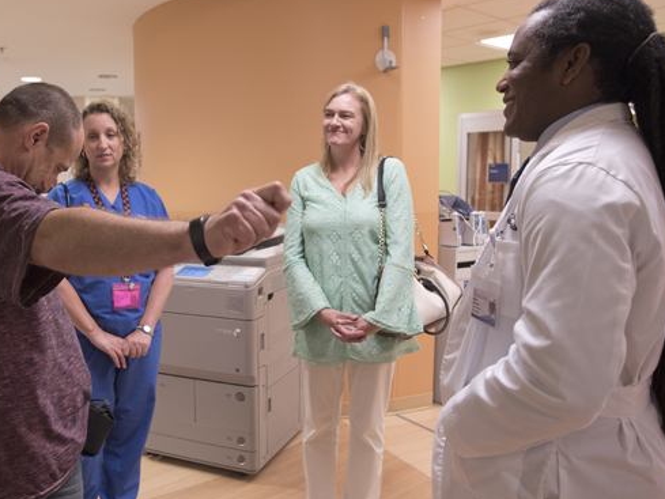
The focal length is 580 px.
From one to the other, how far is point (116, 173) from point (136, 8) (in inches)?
95.9

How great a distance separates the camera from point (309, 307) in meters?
1.95

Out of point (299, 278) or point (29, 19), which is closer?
point (299, 278)

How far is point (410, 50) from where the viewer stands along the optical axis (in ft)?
10.9

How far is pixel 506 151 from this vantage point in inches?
239

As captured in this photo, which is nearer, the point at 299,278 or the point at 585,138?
the point at 585,138

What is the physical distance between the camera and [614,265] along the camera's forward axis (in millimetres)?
826

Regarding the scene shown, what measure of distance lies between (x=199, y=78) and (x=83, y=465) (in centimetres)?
254

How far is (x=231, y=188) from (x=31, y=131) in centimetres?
252

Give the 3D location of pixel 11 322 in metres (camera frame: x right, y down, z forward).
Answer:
(-0.55, 0.13, 0.96)

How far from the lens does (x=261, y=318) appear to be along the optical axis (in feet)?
8.42

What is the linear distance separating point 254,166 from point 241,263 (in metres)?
1.03

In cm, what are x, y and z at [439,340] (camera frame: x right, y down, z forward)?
(67, 57, 362)

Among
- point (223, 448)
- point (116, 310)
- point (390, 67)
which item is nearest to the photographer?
point (116, 310)

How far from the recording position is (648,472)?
927 millimetres

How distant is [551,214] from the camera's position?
2.82 ft

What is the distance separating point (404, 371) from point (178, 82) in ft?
7.66

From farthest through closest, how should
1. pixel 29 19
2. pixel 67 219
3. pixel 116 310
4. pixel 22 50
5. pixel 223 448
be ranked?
pixel 22 50 > pixel 29 19 > pixel 223 448 > pixel 116 310 > pixel 67 219

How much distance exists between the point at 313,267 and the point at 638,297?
1264 mm

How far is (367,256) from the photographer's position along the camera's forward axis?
199cm

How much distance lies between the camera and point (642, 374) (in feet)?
3.10

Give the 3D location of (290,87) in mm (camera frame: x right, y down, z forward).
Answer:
(-247, -938, 3361)

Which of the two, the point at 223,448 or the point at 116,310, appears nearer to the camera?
the point at 116,310
